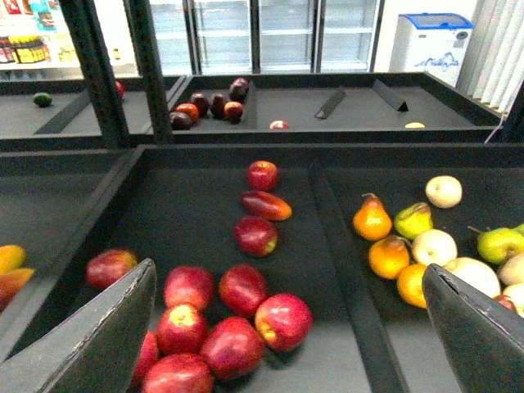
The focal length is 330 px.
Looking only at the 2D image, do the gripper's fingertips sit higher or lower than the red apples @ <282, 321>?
higher
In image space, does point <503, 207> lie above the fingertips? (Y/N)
Y
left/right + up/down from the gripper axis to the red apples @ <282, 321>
right by 22mm, then down by 328mm
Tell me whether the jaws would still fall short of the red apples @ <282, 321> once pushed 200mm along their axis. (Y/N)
Y
